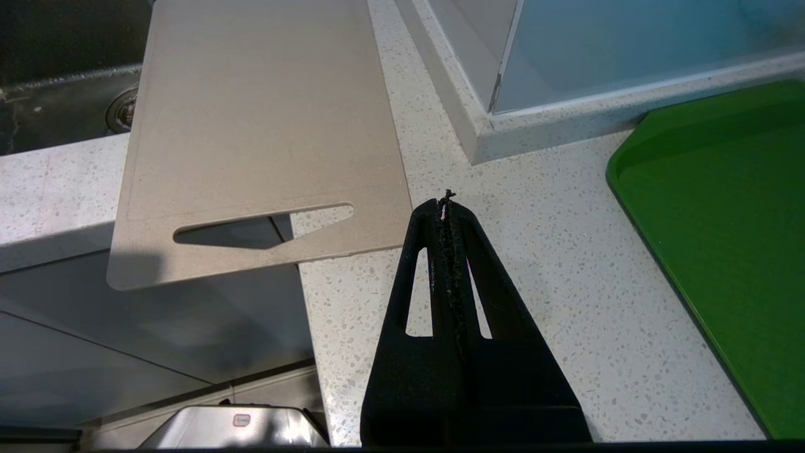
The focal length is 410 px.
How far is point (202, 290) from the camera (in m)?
0.521
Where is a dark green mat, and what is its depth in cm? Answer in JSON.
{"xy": [724, 221], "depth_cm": 35.8}
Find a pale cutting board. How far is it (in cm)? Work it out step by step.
Pixel: (260, 131)
Opposite edges: (128, 147), (390, 106)
Span in the image = √((390 - 128)² + (147 - 106)²) = 265 px
Actual span ≈ 25.2 cm
Depth = focal length · actual span / span in the image = 410 · 25.2 / 265 = 39.0 cm
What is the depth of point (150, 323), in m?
0.569
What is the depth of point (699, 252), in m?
0.341
